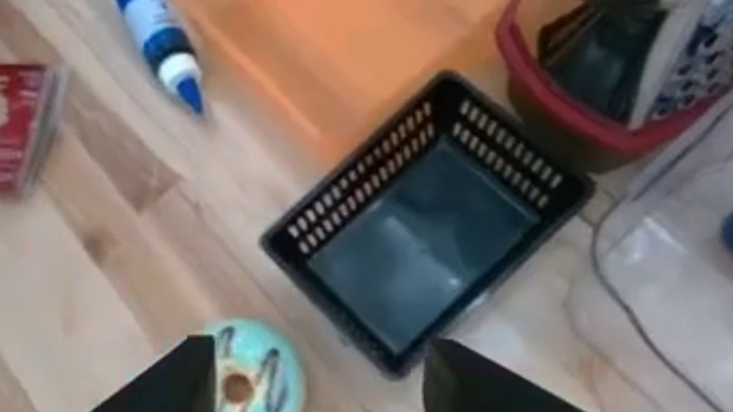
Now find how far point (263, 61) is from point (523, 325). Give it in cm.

25.4

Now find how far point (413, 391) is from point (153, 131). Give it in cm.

25.5

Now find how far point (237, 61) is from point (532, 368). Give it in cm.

27.9

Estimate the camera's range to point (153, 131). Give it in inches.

19.3

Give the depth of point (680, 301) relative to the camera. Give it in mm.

432

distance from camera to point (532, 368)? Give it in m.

0.421

